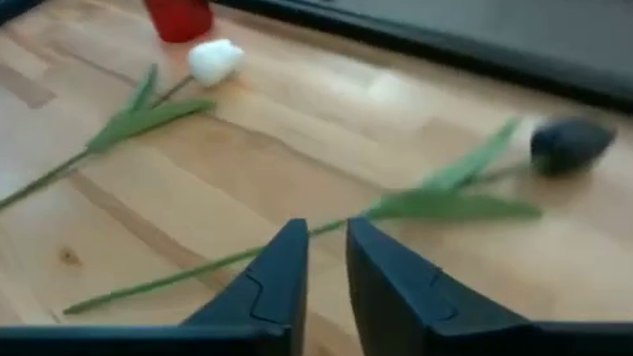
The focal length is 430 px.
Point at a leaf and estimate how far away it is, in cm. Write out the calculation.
Pixel: (434, 204)
Edges: (381, 203), (536, 206)
Size in pixels = √((536 − 381)² + (206 − 203)²) = 155 px
Physical size ≈ 8.7 cm
Depth = focal length × physical size / size in pixels = 430 × 8.7 / 155 = 24.1 cm
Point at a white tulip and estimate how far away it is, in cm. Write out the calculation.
Pixel: (215, 56)
Edges: (194, 78), (231, 41)
Size in pixels = √((231 − 194)² + (78 − 41)²) = 52 px
Physical size ≈ 4.3 cm
Depth = focal length × physical size / size in pixels = 430 × 4.3 / 52 = 35.6 cm
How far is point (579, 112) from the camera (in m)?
0.281
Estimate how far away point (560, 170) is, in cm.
24.2
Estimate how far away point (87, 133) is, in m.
0.346
